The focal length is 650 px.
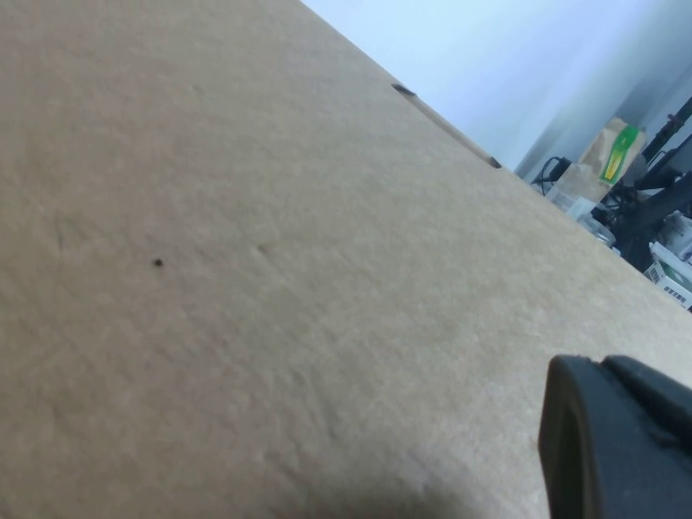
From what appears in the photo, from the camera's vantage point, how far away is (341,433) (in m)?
0.141

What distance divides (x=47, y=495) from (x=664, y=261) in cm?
148.1

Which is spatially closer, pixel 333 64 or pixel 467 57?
pixel 333 64

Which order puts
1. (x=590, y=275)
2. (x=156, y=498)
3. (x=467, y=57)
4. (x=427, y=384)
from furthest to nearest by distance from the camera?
(x=467, y=57), (x=590, y=275), (x=427, y=384), (x=156, y=498)

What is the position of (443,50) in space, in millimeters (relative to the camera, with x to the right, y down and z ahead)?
(117, -244, 742)

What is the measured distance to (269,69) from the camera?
0.918 ft

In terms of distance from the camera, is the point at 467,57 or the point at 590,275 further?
the point at 467,57

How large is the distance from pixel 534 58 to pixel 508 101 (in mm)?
67

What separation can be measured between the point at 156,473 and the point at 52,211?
7.2 cm

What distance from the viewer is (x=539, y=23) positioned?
0.873m

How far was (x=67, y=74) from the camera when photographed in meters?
0.203

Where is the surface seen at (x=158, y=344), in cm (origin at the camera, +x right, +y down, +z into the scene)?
(-3.8, 1.6, 13.7)

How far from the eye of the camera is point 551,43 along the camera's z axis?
37.42 inches

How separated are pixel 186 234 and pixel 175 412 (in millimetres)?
58

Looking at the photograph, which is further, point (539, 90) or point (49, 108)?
point (539, 90)

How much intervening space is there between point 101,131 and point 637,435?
0.159 metres

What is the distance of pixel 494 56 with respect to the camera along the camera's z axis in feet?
2.783

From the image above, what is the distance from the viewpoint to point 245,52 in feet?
0.931

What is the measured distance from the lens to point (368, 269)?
0.641 feet

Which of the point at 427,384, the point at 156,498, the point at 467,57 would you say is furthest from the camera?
the point at 467,57

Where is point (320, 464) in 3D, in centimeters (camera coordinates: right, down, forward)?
(-0.4, 4.0, 13.2)

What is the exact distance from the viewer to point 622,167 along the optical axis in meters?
1.283
